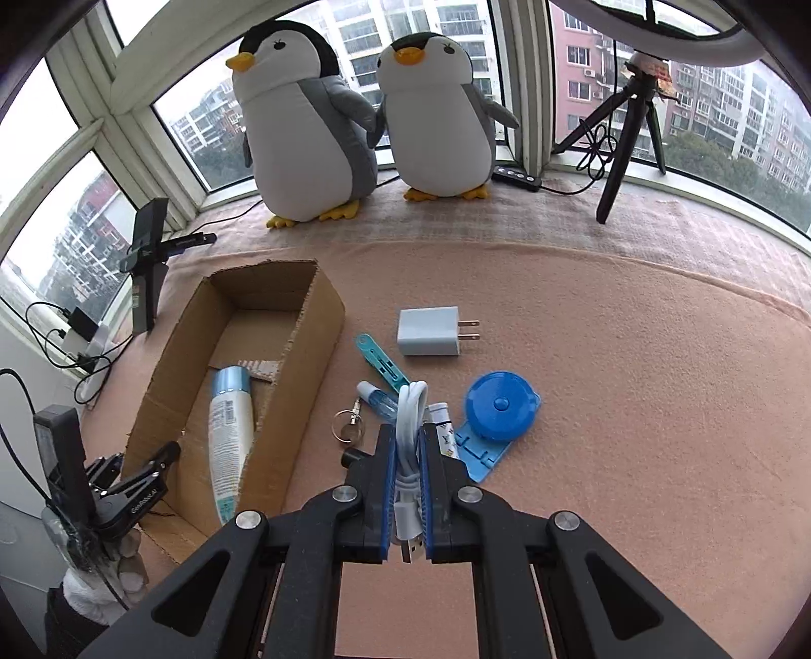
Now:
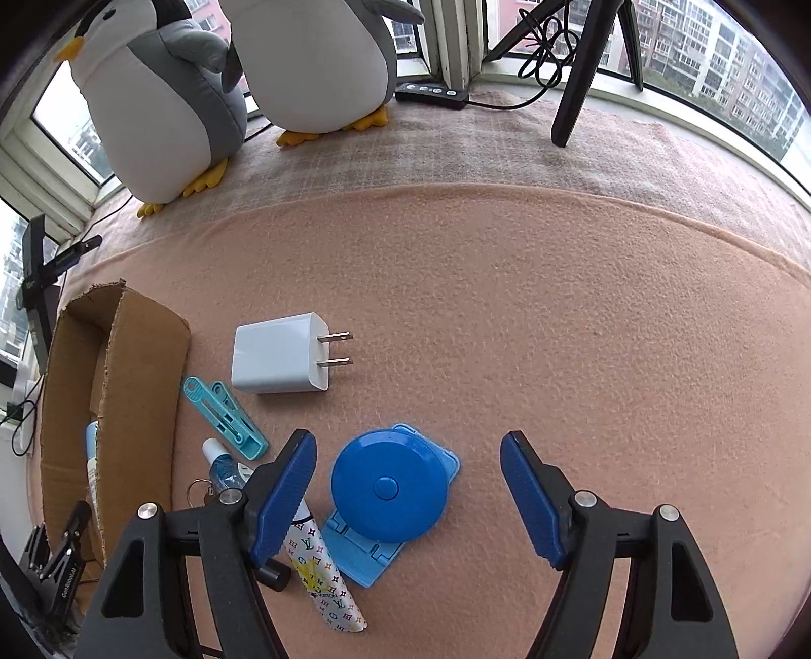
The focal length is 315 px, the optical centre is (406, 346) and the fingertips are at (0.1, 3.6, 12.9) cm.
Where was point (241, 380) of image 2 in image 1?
[405, 340]
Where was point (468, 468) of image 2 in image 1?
[545, 405]
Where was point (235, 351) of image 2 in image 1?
[399, 324]
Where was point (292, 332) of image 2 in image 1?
[443, 316]
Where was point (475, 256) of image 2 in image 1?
[548, 289]
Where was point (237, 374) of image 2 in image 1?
[402, 337]
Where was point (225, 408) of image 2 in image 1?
[387, 358]
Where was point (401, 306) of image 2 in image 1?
[505, 313]
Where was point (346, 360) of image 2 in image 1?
[477, 336]
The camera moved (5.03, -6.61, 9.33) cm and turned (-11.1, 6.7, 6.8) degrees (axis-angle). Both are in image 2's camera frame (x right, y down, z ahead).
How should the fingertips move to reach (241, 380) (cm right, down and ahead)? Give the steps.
Match in image 1: (405, 340)
Lens distortion: too large to triangulate
Depth by eye ≈ 14.0 cm
Right of the camera ≈ -8.2 cm
Down from the camera ≈ 1.7 cm
Offset = (right, down, depth) - fingertips = (-8.2, 1.7, 14.0) - (0.1, 3.6, 12.9) = (-8.3, -1.9, 1.1) cm
Between the fingers? no
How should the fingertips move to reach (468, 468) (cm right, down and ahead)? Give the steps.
Match in image 1: (545, 405)
Lens distortion: small
Without the rotation = (545, 405) rotated by (11.1, -6.7, -6.8) degrees = (504, 328)
Shift in y = 328 - 468 = -140 px
Pixels from centre = 328 - 346 = -18 px
Depth = (focal length * move down - pixels from centre * move ahead) / shift = (315 * (-6.61) - (-18) * 9.33) / (-140) = (-2082.15 - (-167.94)) / (-140) = -1914.21 / (-140) = 13.7 cm
Right of the camera ≈ 2.9 cm
Down from the camera ≈ 5.6 cm
Offset = (right, down, depth) - fingertips = (2.9, 5.6, 13.7) - (0.1, 3.6, 12.9) = (2.8, 2.0, 0.8) cm
Between the fingers? no
